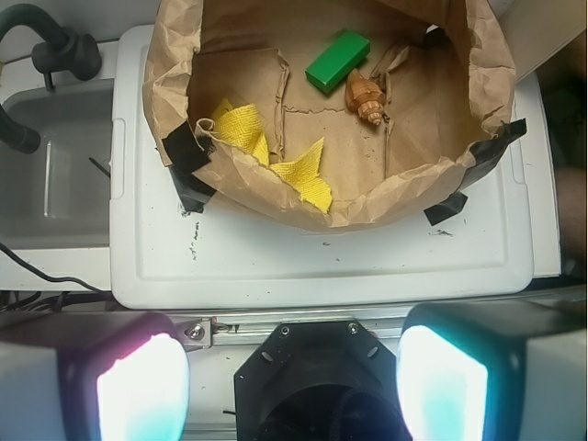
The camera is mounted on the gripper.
Estimate how far from the lens the seashell @ (365, 100) is. Approx. 27.2 cm.
Estimate how far from the lens the green block @ (338, 62) is. Approx. 27.8 cm.
Estimate how far from the lens the white tray @ (322, 265) is. Approx. 28.5 cm.
Estimate how far from the lens the brown paper bag @ (276, 197) is. Approx. 16.9 cm.
Estimate how far from the lens the spot at pixel (325, 163) is. Approx. 29.0 cm.
